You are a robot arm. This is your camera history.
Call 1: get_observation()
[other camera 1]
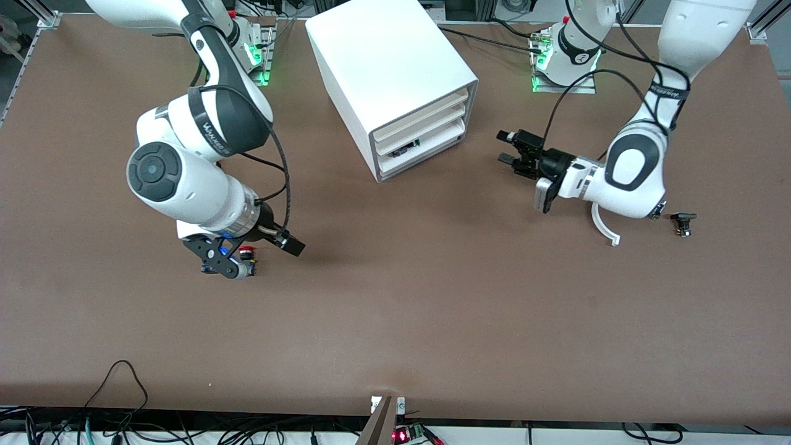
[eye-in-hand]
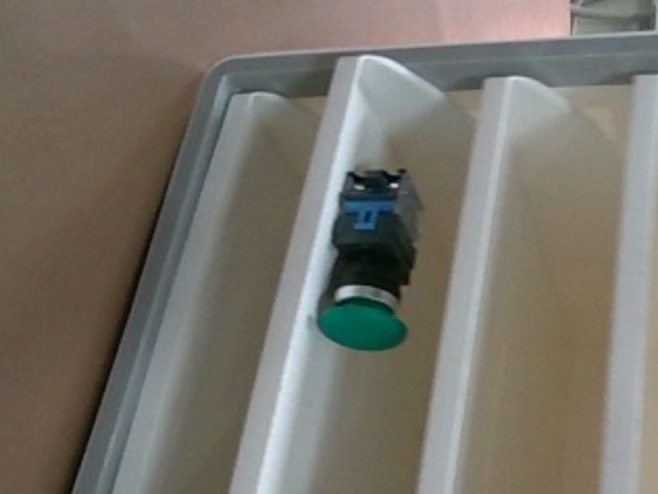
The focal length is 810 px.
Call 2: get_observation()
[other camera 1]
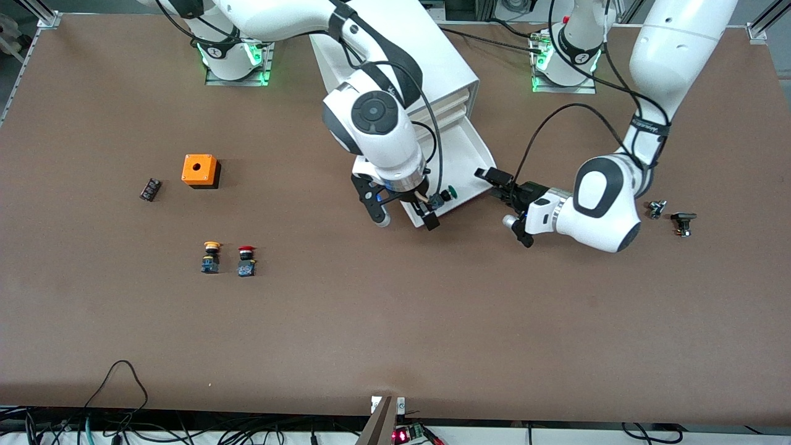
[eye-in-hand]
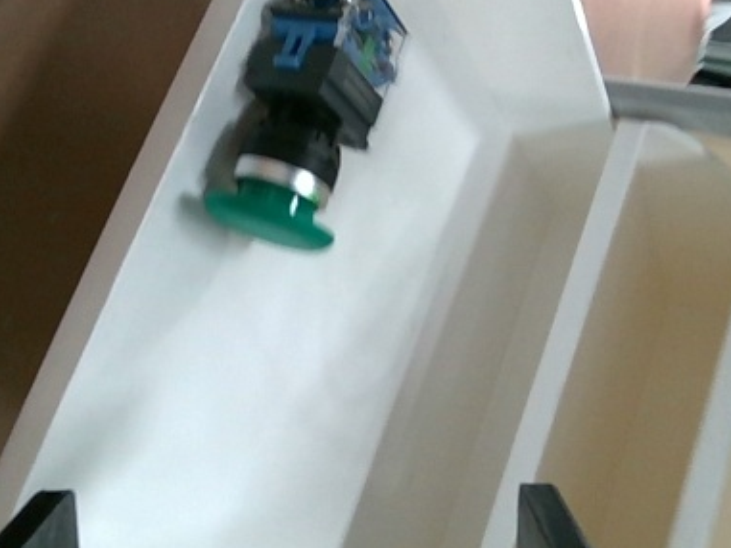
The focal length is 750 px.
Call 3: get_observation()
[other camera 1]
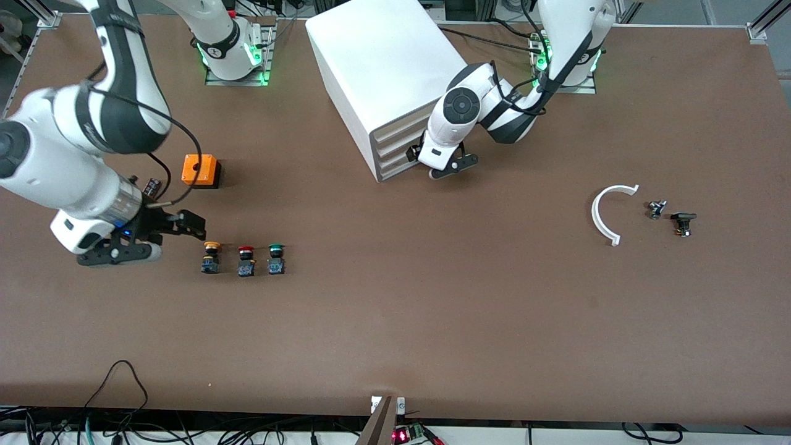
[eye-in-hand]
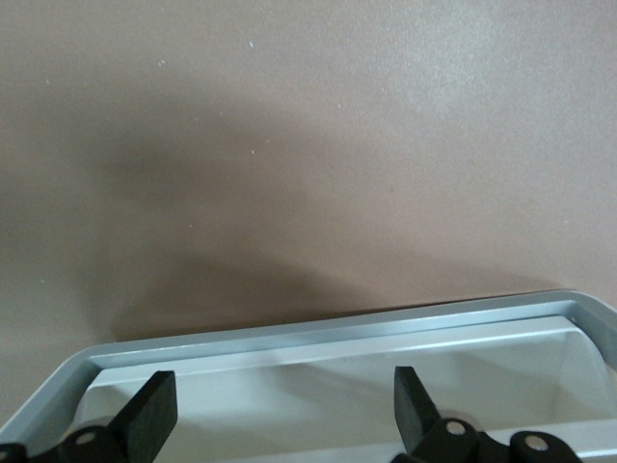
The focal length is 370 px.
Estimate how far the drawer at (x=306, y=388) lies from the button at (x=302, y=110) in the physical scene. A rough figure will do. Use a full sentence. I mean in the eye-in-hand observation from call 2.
The drawer at (x=306, y=388) lies at a distance from the button at (x=302, y=110) of about 122 millimeters.
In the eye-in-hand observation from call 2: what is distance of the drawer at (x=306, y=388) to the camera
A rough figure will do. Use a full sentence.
The drawer at (x=306, y=388) lies at roughly 291 millimeters from the camera.
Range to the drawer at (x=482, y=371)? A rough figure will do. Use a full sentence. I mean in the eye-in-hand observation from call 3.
Relative to the camera, the drawer at (x=482, y=371) sits at a depth of 180 millimeters.
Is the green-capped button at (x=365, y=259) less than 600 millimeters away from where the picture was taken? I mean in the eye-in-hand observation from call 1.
Yes
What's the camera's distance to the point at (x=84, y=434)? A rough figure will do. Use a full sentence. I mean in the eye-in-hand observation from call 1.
The point at (x=84, y=434) has a depth from the camera of 355 millimeters.
